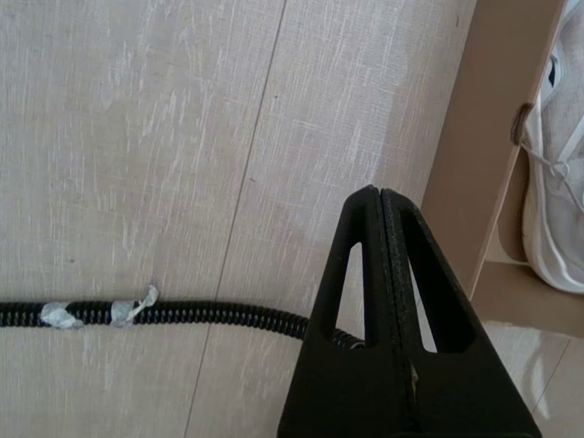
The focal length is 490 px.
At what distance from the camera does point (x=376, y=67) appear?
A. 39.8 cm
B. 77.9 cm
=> A.
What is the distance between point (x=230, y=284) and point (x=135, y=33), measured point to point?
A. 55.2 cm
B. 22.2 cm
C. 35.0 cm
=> B.
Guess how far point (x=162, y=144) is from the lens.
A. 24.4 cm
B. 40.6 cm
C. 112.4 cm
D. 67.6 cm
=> B.
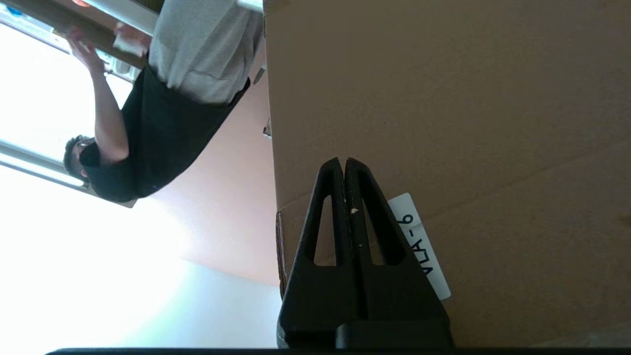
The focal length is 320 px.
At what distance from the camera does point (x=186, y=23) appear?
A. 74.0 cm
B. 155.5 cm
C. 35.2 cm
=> A.
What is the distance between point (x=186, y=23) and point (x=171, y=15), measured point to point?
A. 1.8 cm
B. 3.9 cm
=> B.
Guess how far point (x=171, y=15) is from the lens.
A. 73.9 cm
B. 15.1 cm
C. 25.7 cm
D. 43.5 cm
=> A.
